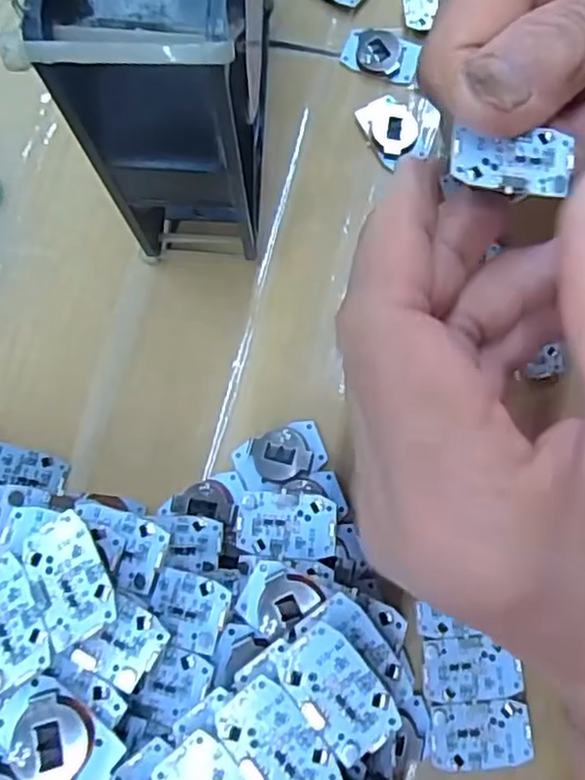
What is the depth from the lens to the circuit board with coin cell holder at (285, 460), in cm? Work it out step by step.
Edges: (236, 473), (322, 439)
True span parallel to the image plane ~ 3.1 cm
Span in the image = sqrt((322 - 236)**2 + (473 - 439)**2) = 92 px
Focal length ~ 660 px
Distance = focal length * true span / span in the image = 660 * 3.1 / 92 = 22.2 cm
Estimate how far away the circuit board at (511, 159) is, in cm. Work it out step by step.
Edges: (448, 157), (575, 164)
True span parallel to the image plane ~ 3.1 cm
Span in the image = sqrt((575 - 448)**2 + (164 - 157)**2) = 127 px
Distance = focal length * true span / span in the image = 660 * 3.1 / 127 = 16.1 cm
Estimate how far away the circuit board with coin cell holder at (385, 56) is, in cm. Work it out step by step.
Edges: (344, 43), (417, 65)
True span parallel to the image plane ~ 3.0 cm
Span in the image = sqrt((417 - 344)**2 + (65 - 43)**2) = 76 px
Distance = focal length * true span / span in the image = 660 * 3.0 / 76 = 26.1 cm
